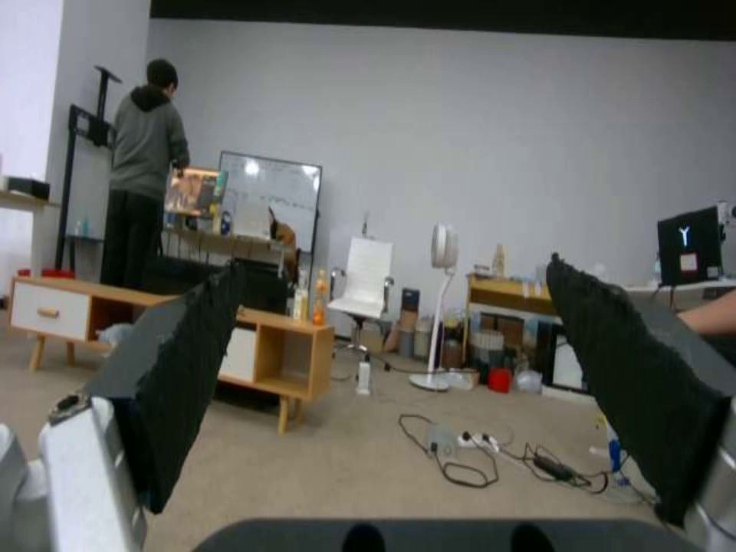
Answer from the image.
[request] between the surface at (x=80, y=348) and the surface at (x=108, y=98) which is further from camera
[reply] surface at (x=108, y=98)
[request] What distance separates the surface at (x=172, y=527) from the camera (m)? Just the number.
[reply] 1.03
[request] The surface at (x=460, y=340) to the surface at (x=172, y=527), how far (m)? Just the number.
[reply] 2.99
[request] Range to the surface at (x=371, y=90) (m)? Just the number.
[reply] 4.71
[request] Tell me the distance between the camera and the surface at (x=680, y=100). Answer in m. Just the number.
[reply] 4.11
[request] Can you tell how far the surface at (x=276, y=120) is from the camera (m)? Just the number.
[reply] 4.89
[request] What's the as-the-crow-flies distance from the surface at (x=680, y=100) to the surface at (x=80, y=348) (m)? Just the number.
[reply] 5.89
